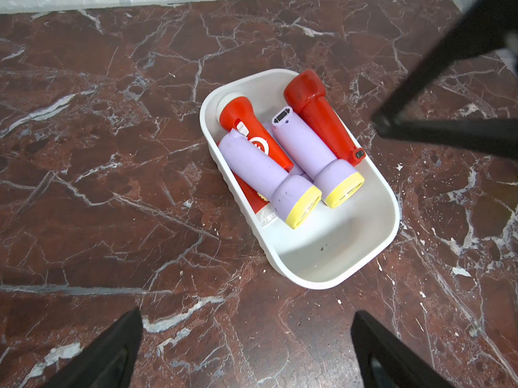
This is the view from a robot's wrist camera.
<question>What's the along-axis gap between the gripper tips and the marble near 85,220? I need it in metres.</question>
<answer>The marble near 85,220 is 0.160 m ahead.</answer>
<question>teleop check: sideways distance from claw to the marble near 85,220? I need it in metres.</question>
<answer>My estimate is 0.187 m to the left.</answer>
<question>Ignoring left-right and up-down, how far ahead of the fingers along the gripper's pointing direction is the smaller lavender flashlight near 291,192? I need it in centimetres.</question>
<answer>Still 12.8 cm.</answer>
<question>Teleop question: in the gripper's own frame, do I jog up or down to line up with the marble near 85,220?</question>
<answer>In the end effector's frame, the vertical direction toward the marble near 85,220 is down.</answer>
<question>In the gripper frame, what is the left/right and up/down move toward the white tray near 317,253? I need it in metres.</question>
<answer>It's 0.092 m to the right and 0.106 m down in the gripper's frame.</answer>
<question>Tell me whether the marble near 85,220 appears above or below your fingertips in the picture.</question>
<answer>In the picture, the marble near 85,220 is above the fingertips.</answer>
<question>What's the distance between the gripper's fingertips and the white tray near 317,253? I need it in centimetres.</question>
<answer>Estimated at 21.5 cm.</answer>
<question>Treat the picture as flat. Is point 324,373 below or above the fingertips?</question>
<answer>Point 324,373 appears below the fingertips in the picture.</answer>
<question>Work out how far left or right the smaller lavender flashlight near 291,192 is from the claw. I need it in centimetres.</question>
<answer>It comes to 4.3 cm to the right.</answer>
